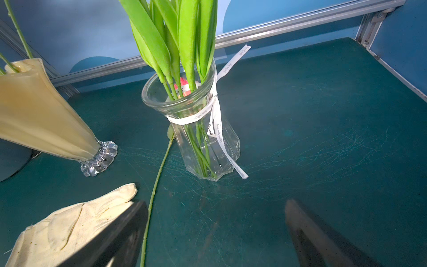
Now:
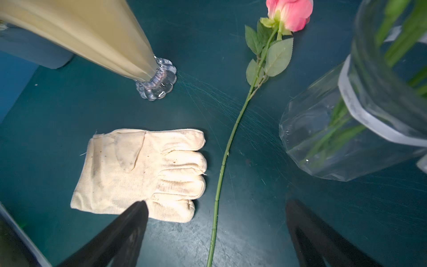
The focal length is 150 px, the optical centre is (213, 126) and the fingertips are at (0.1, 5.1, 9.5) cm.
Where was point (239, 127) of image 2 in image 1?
[163, 169]
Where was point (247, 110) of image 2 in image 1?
[169, 156]
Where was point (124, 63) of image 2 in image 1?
[66, 146]
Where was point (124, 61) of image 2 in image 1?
[66, 144]
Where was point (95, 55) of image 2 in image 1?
[40, 143]
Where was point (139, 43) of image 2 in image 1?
[80, 130]
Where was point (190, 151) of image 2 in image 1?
[123, 203]
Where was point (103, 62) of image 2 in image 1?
[46, 148]
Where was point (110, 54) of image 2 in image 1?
[53, 139]
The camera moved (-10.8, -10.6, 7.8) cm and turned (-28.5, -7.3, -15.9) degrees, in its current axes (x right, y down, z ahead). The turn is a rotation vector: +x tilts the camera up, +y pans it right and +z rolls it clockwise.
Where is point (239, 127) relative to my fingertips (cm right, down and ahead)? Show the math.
In image 1: (163, 169)
Lens distortion: small
With the camera's turn undone = (163, 169) rotated by (28.5, 7.3, 15.9) degrees = (184, 81)
Shift in x = 184 - 239 = -55 px
Pixels from centre = 184 - 213 = -29 px
Depth = (focal length * move right - pixels from centre * move ahead) / shift = (150 * (-10.8) - (-29) * 7.8) / (-55) = (-1620 - (-226.2)) / (-55) = -1393.8 / (-55) = 25.3 cm
Right of the camera = (x - centre x) * depth / focal length = (239 - 213) * 25.3 / 150 = 4.4 cm
Down from the camera = (y - centre y) * depth / focal length = (127 - 126) * 25.3 / 150 = 0.2 cm
From the fingertips = (right, down, depth) - fingertips = (4.4, 0.2, 25.3) - (0.1, 5.1, 9.5) = (4.3, -4.9, 15.8) cm
Between the fingers? no
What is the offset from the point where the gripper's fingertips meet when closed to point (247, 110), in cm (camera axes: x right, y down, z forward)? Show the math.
In image 1: (169, 156)
Lens distortion: small
With the camera's turn undone = (169, 156) rotated by (28.5, 7.3, 15.9) degrees = (192, 70)
Shift in x = 192 - 247 = -55 px
Pixels from centre = 192 - 213 = -21 px
Depth = (focal length * move right - pixels from centre * move ahead) / shift = (150 * (-10.8) - (-21) * 7.8) / (-55) = (-1620 - (-163.8)) / (-55) = -1456.2 / (-55) = 26.5 cm
Right of the camera = (x - centre x) * depth / focal length = (247 - 213) * 26.5 / 150 = 6.0 cm
Down from the camera = (y - centre y) * depth / focal length = (110 - 126) * 26.5 / 150 = -2.8 cm
From the fingertips = (right, down, depth) - fingertips = (6.0, -2.8, 26.5) - (0.1, 5.1, 9.5) = (5.9, -7.9, 17.0) cm
Between the fingers? no
